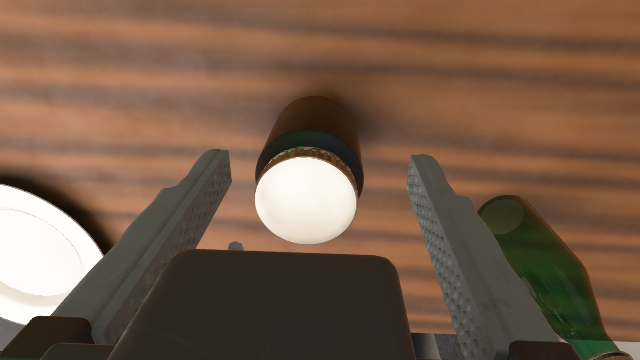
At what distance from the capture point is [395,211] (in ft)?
1.212

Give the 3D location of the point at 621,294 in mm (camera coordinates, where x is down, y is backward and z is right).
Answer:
(126, -406, 331)

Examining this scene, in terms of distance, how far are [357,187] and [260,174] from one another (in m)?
0.066

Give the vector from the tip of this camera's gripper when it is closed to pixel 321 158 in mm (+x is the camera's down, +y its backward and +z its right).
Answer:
(-7, -47, 2)

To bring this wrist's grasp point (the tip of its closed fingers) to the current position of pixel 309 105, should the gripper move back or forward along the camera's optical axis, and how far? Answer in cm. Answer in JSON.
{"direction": "forward", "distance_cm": 11.8}

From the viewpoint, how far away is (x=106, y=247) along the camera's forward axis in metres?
0.407

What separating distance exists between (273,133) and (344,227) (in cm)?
8.4

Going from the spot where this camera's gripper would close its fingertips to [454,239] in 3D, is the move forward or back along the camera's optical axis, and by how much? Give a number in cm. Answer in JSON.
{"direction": "back", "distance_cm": 6.1}

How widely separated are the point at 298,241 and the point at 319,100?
0.120 metres

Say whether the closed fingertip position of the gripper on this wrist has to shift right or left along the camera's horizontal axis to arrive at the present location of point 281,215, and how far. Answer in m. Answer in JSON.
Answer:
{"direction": "left", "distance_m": 0.024}

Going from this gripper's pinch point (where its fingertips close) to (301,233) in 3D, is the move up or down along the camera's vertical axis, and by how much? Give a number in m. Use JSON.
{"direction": "down", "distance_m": 0.040}

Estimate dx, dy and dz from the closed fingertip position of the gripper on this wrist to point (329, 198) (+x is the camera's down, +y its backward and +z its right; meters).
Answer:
(0.017, -0.058, 0.006)

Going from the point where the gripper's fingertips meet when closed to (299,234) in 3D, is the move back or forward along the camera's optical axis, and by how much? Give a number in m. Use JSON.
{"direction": "forward", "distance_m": 0.072}

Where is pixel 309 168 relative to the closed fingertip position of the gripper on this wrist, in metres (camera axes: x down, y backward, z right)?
(-0.002, -0.049, -0.006)

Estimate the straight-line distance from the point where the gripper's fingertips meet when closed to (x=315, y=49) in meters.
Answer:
0.167

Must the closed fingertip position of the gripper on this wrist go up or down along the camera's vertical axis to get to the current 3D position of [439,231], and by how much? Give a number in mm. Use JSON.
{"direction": "down", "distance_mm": 21}

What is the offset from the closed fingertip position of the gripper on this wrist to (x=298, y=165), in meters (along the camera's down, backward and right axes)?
(-0.003, -0.049, -0.012)

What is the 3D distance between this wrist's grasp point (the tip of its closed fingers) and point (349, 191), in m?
0.060

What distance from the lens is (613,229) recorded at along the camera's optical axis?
1.207 feet

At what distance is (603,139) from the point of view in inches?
12.83
